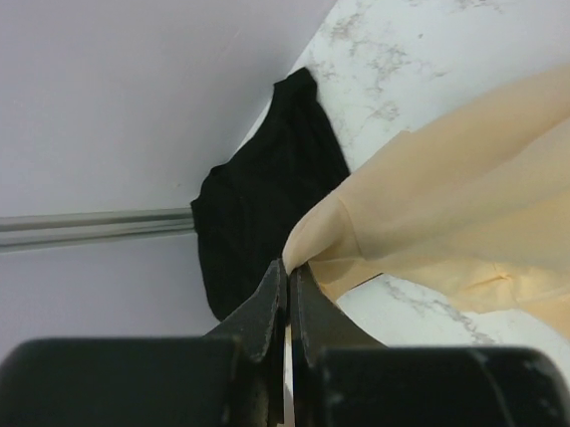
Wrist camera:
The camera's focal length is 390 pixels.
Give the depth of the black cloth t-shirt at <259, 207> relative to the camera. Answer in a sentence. From where the picture was taken, the black cloth t-shirt at <259, 207> is about 44.2 centimetres away.
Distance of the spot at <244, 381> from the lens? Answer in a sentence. The spot at <244, 381> is at a depth of 4.2 centimetres.
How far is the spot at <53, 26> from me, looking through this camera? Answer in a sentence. The spot at <53, 26> sits 29.4 centimetres from the camera.
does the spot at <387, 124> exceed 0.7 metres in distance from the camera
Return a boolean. False
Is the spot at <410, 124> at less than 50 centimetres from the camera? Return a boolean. True
